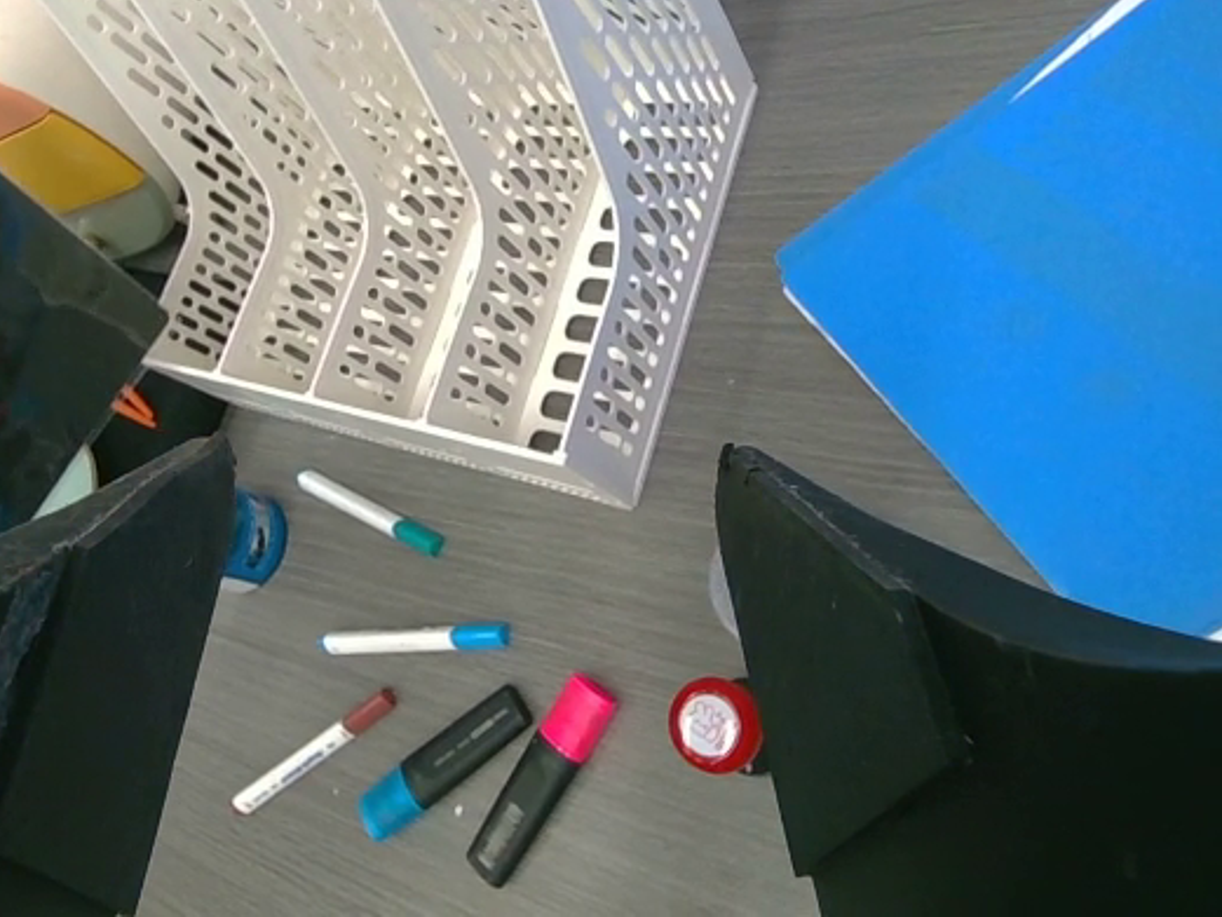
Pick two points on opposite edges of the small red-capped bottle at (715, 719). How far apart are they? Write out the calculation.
Physical size ≈ 3.5 cm
Edges: (715, 678), (715, 775)
Size in pixels = 775 − 678 = 97 px
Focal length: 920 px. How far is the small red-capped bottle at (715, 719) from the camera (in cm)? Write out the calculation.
Distance from the camera = focal length × physical size ÷ size in pixels = 920 × 3.5 ÷ 97 = 33.2 cm
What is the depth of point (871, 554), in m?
0.096
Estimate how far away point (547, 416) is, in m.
0.523
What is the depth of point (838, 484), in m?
0.430
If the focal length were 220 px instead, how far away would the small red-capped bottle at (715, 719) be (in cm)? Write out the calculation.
Distance from the camera = focal length × physical size ÷ size in pixels = 220 × 3.5 ÷ 97 = 7.9 cm
